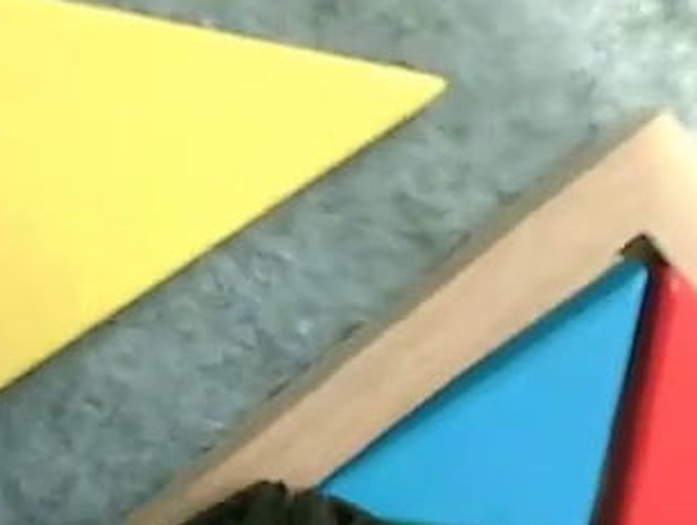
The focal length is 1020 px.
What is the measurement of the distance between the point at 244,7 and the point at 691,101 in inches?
2.03

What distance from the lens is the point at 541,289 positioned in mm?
115

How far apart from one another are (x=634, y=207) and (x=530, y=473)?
0.033m

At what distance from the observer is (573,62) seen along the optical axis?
0.383 ft

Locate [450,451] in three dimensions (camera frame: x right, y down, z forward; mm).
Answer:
(12, 22, 119)

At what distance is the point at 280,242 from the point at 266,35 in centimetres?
2.4

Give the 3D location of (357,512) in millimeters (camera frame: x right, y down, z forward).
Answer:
(1, 28, 113)

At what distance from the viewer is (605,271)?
0.385 ft

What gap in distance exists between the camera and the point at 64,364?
0.410 ft

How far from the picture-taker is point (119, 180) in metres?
0.110

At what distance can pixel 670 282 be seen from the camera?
114 mm

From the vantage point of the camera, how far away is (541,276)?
4.50 inches

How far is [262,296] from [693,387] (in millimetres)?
51

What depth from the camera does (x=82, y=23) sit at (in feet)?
0.348

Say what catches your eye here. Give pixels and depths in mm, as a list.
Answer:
- blue triangle (505, 421): 118 mm
